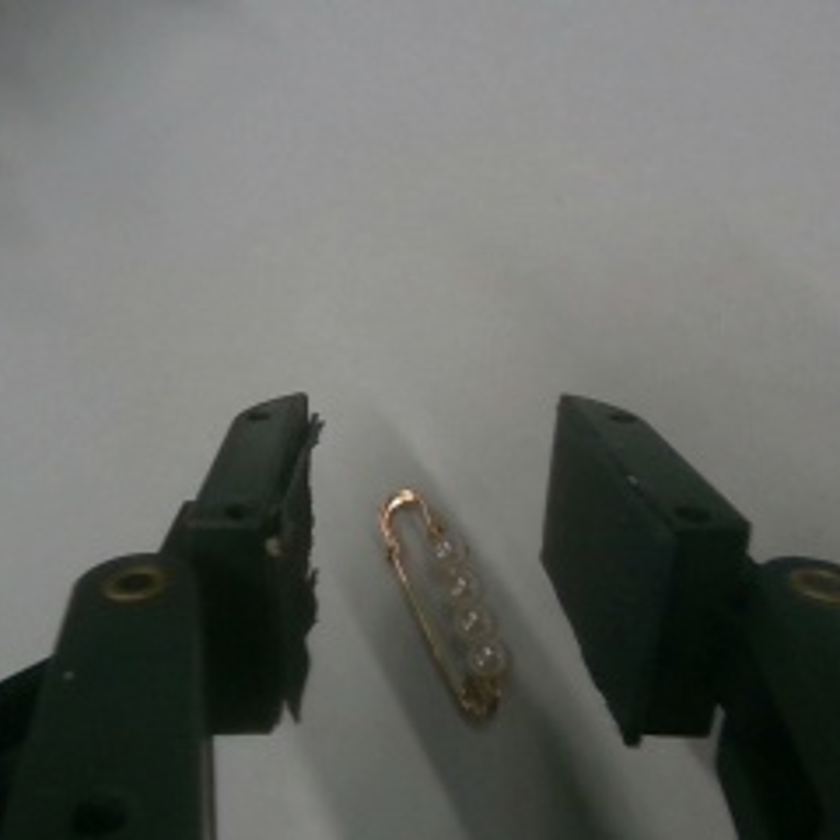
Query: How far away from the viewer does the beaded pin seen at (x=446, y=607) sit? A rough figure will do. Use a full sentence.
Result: The distance from the camera to the beaded pin seen at (x=446, y=607) is 5 in.
